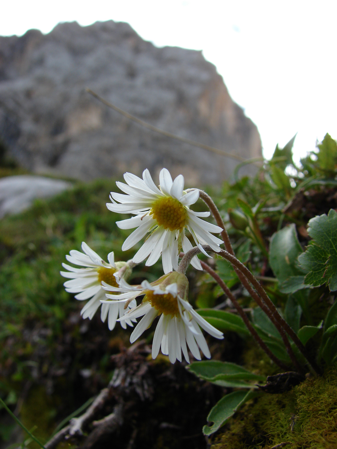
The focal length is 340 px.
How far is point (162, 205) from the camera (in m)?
0.086
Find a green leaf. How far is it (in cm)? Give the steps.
Pixel: (214, 368)
Edge pixels: (187, 368), (249, 371)
Size in pixels = √((249 - 187)² + (371 - 368)²) = 62 px
Actual size ≈ 1.8 cm
Depth = focal length × actual size / size in pixels = 340 × 1.8 / 62 = 9.9 cm
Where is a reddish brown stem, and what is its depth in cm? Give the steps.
Pixel: (246, 280)
Edge pixels: (200, 191), (301, 371)
Size in pixels = √((301 - 200)² + (371 - 191)²) = 206 px
Actual size ≈ 5.3 cm
Depth = focal length × actual size / size in pixels = 340 × 5.3 / 206 = 8.7 cm
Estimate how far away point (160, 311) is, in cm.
8.1
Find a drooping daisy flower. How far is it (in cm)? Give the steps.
Pixel: (170, 315)
Edge pixels: (118, 279), (210, 353)
Size in pixels = √((210 - 118)² + (353 - 279)²) = 118 px
Actual size ≈ 2.7 cm
Depth = focal length × actual size / size in pixels = 340 × 2.7 / 118 = 7.8 cm
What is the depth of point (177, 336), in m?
0.080
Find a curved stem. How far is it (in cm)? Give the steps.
Pixel: (259, 288)
Edge pixels: (191, 189), (318, 373)
Size in pixels = √((318 - 191)² + (373 - 189)²) = 224 px
Actual size ≈ 5.7 cm
Depth = focal length × actual size / size in pixels = 340 × 5.7 / 224 = 8.7 cm
